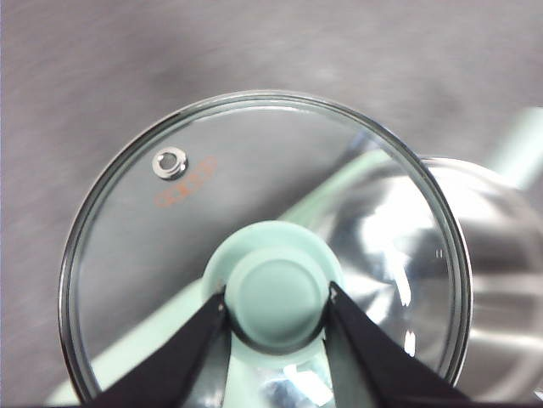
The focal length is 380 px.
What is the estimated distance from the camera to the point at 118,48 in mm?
403

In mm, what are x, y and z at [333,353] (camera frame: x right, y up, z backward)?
(15, -40, -104)

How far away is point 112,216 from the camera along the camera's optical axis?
150 mm

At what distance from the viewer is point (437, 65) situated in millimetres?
412

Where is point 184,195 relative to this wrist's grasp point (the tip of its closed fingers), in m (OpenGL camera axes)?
(-0.038, 0.033, -0.031)

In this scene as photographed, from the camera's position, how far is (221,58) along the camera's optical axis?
1.329ft

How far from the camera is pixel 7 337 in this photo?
0.342 meters

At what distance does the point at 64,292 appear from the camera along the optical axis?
14.4 centimetres

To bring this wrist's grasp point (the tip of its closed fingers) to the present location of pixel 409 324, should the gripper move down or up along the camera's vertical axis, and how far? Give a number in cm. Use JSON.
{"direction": "down", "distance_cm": 1.9}

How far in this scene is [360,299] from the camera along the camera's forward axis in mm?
159

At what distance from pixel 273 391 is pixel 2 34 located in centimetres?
45.0

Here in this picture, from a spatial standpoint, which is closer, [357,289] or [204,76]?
[357,289]

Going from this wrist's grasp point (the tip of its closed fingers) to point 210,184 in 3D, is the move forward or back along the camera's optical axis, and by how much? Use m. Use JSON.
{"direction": "forward", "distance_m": 0.032}

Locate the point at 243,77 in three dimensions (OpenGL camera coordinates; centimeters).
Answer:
(-3.6, 13.2, -40.1)

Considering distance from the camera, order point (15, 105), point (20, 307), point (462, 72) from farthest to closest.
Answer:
point (462, 72) > point (15, 105) > point (20, 307)

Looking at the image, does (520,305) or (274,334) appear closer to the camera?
(274,334)

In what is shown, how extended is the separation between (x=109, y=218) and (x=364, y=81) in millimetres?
328

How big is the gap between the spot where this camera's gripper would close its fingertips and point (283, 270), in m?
0.020

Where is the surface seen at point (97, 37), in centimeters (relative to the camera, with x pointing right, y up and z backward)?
(-18.7, 17.4, -40.4)

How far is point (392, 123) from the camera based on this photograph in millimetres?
397

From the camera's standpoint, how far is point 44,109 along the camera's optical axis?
38.6 cm

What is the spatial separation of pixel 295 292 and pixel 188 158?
75 millimetres

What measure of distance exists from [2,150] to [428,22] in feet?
1.502

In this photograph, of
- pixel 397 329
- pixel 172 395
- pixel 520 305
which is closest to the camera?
pixel 172 395

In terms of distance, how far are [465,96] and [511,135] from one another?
61mm

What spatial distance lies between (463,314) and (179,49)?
0.371 meters

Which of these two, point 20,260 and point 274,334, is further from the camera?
point 20,260
